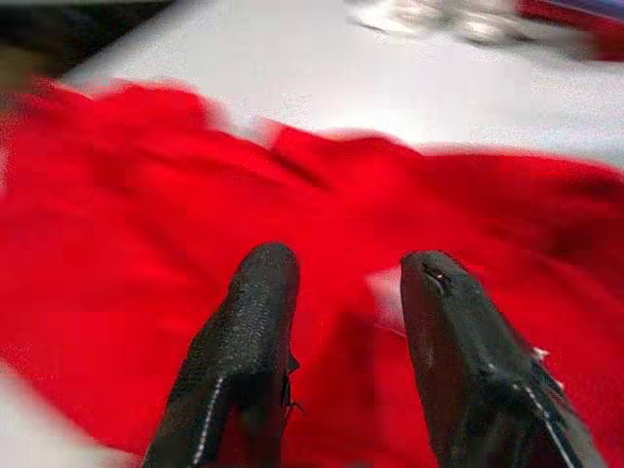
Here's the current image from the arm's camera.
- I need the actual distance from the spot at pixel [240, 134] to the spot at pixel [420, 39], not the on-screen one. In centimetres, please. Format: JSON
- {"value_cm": 20.2}
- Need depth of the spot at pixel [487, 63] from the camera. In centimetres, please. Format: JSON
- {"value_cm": 32.1}
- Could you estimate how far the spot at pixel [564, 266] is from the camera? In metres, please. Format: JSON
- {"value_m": 0.169}
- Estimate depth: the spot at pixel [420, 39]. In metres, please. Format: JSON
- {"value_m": 0.362}
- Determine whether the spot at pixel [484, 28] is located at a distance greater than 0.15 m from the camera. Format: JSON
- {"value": true}
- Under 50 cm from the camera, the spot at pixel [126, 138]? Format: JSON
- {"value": true}
